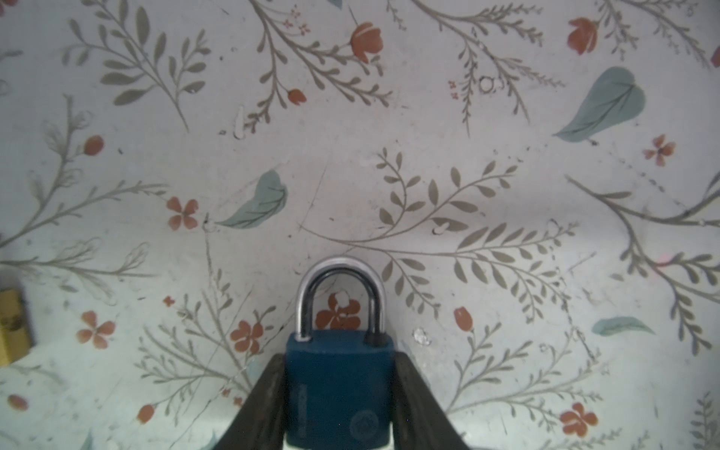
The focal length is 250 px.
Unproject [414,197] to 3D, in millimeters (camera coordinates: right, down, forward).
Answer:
(28, -9, 94)

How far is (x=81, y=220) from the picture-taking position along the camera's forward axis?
9.3cm

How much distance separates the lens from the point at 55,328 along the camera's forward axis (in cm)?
9.6

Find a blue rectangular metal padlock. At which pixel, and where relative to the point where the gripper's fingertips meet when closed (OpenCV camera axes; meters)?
(338, 385), offset (0.001, -0.002, -0.013)

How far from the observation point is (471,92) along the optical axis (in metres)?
0.091

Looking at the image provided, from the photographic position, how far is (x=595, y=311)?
3.85 inches

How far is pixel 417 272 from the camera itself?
3.77 inches

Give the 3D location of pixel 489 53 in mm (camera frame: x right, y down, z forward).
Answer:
(54, -57, 90)

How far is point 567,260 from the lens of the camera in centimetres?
9.6

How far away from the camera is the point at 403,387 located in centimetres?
7.4

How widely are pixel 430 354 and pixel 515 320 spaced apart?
0.035 metres

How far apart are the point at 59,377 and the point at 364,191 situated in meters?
0.136

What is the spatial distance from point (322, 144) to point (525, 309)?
98mm

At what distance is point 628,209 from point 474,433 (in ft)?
0.329

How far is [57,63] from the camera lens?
0.089 metres
